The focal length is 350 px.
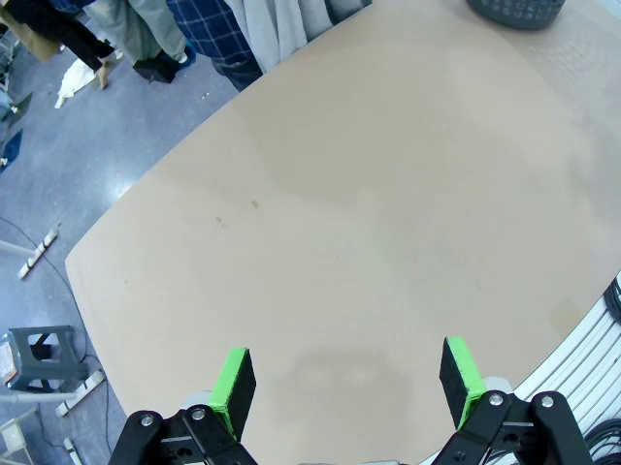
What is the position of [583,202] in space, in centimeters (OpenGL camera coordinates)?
(36.8, 4.6, -36.6)

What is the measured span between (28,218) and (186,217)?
2269 millimetres

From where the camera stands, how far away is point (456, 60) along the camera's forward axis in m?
0.458

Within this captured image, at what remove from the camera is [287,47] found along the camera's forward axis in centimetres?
52.8

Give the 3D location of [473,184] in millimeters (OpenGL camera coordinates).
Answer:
(209, 67, -412)

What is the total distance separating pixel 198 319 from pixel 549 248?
1.558 ft

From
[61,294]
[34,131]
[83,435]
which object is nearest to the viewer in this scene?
[83,435]

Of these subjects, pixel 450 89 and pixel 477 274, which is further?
pixel 450 89

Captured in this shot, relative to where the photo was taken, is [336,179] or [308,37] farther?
[308,37]

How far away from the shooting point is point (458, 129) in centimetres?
43.3

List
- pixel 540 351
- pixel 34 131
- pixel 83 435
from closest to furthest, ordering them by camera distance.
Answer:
pixel 540 351
pixel 83 435
pixel 34 131

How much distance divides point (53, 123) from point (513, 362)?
2973mm

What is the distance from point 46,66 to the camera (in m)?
2.408

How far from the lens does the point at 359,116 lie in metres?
0.473

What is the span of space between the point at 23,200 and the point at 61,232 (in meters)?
0.686

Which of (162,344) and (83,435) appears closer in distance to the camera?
(162,344)

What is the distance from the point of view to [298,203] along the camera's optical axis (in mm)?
464

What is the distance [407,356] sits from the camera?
385mm

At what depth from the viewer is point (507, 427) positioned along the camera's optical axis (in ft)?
0.268

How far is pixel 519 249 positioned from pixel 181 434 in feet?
1.365

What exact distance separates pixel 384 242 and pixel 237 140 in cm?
26.9

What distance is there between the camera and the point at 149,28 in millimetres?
1587

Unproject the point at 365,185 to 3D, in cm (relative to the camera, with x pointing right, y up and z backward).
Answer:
(7.3, 6.7, -44.7)
